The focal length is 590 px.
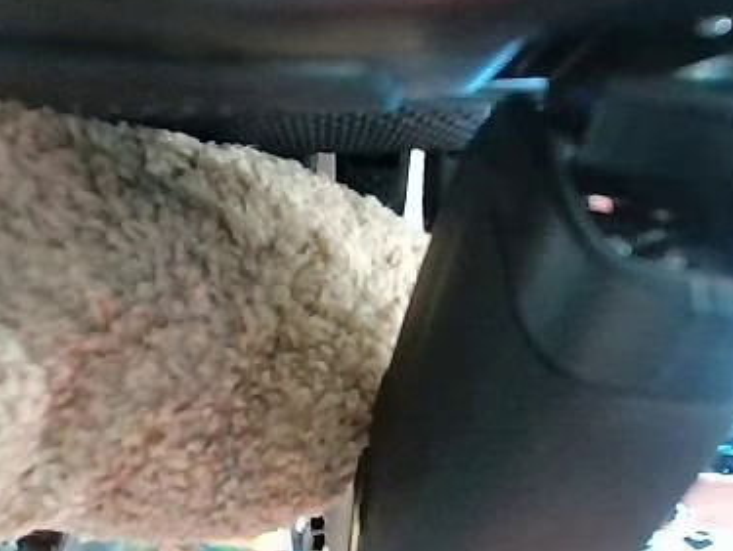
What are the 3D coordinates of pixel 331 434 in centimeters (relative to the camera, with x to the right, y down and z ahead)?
(-0.5, 2.3, 8.4)

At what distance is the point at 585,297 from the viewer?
55 mm

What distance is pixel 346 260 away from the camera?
3.34 inches

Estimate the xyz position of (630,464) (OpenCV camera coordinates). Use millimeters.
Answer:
(28, 20, 65)

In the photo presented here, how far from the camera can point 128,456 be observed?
7.8cm

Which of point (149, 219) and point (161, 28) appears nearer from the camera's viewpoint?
point (161, 28)

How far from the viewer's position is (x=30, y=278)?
67 millimetres

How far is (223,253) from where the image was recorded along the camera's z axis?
0.247 feet

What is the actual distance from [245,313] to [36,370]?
0.03m

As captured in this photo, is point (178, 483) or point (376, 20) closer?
point (376, 20)

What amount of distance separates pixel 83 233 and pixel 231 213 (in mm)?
19

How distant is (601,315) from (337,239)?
4.0 cm

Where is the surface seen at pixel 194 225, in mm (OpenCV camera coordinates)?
(-22, -6, 74)

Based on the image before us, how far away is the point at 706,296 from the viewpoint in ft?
0.18

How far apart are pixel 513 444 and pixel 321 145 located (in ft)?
0.15

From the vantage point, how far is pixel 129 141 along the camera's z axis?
72mm

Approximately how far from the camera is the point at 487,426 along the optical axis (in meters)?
0.07

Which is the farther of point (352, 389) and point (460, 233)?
point (352, 389)

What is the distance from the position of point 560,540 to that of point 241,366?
4.5 centimetres

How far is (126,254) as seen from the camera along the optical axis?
7.0cm
